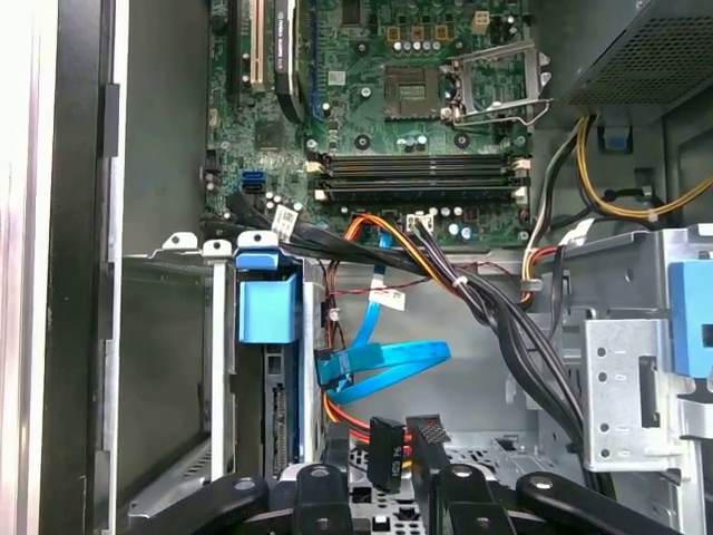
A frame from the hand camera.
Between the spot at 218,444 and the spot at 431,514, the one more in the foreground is the spot at 431,514.
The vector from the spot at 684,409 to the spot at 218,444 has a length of nineteen centimetres.
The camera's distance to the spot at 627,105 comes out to thirty centimetres.
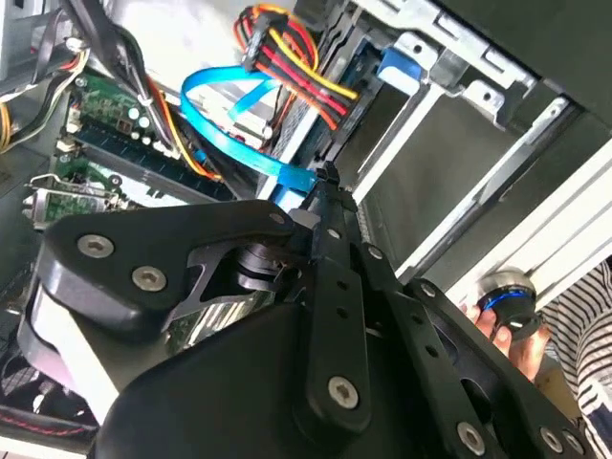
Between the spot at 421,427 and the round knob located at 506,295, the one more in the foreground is the spot at 421,427.
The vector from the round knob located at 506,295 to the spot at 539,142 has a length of thirty centimetres.
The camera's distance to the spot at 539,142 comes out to fifteen centimetres.
